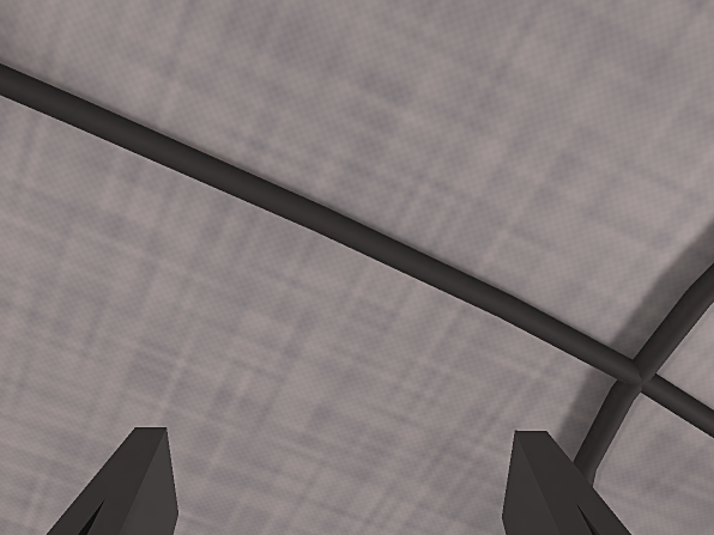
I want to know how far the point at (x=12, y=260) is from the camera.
13.5cm

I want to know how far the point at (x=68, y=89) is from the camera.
11.9cm

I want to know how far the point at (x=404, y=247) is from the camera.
13.0cm

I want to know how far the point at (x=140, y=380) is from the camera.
14.9cm

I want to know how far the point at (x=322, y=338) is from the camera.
14.4cm

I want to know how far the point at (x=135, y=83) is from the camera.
11.8cm

